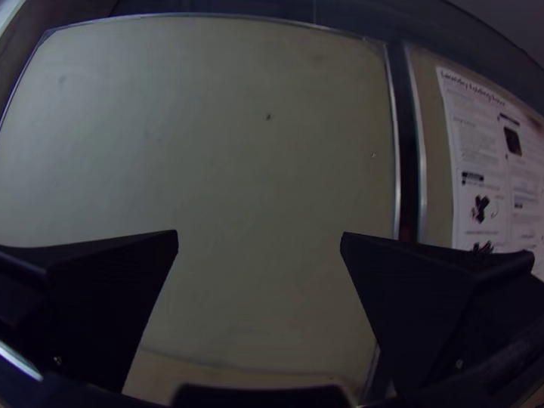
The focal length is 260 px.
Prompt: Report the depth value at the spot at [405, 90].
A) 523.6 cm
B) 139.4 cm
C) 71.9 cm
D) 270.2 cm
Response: C)

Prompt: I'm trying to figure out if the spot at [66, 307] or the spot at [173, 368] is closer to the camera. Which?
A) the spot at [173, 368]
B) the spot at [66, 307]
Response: B)

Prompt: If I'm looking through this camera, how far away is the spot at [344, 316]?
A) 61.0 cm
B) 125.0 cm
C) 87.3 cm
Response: A)

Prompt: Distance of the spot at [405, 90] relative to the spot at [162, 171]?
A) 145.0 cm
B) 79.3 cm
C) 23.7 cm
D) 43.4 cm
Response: B)

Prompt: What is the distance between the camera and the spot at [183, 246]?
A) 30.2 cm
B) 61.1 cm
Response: B)

